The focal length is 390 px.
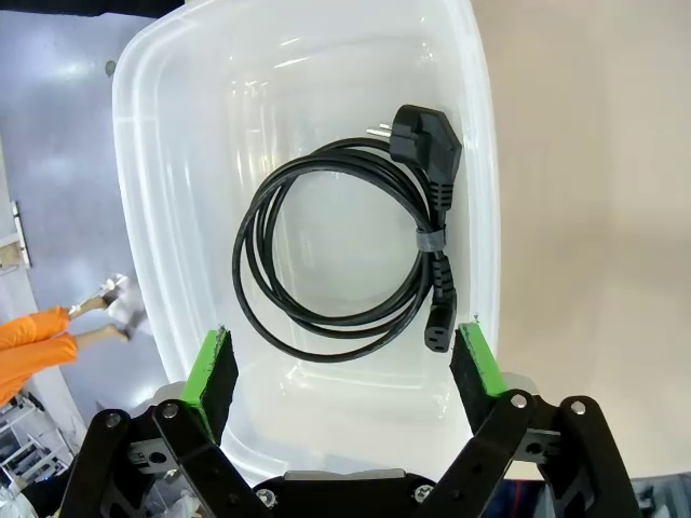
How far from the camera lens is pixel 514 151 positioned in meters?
0.240

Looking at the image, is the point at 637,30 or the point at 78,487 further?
the point at 637,30

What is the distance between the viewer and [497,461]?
0.075 meters

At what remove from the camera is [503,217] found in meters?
0.257

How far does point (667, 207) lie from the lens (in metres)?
0.209

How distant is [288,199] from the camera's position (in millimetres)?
298

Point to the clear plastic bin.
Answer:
(163, 271)

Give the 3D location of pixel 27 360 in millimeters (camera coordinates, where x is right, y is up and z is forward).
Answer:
(-1501, -453, 1375)

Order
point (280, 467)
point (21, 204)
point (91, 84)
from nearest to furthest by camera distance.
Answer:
1. point (280, 467)
2. point (91, 84)
3. point (21, 204)

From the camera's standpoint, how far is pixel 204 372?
0.380 ft

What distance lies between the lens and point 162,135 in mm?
231

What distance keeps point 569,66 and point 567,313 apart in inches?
7.01

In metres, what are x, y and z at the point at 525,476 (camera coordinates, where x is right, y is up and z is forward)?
(0.176, -0.206, 0.316)

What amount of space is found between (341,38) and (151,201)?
0.166m

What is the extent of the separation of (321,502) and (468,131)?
14.1 cm

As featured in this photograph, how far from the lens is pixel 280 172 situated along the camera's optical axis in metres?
0.266

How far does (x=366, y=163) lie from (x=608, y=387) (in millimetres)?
266

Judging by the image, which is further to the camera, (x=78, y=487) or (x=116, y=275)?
(x=116, y=275)
